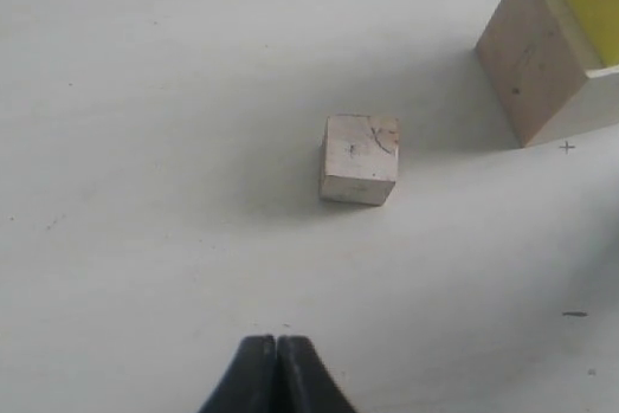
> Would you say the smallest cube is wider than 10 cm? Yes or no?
no
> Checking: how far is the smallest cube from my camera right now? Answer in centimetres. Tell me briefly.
Somewhere near 32.2 cm.
